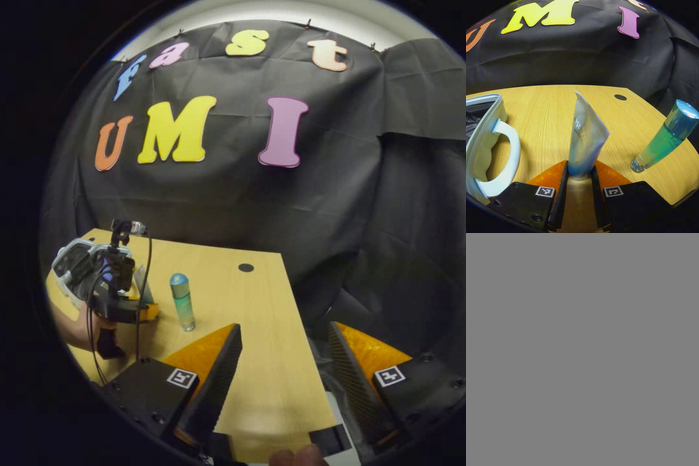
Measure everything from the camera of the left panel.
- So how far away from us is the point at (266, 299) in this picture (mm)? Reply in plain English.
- The estimated depth of the point at (266, 299) from the camera is 575mm.
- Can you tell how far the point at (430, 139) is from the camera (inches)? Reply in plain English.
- The distance from the camera to the point at (430, 139) is 19.2in.
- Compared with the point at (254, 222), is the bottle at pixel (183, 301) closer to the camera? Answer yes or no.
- Yes.
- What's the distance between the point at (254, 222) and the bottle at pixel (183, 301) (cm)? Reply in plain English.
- A straight line from the point at (254, 222) to the bottle at pixel (183, 301) would be 56.3cm long.
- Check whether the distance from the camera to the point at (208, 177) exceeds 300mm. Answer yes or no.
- Yes.
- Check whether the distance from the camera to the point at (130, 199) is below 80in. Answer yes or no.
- Yes.
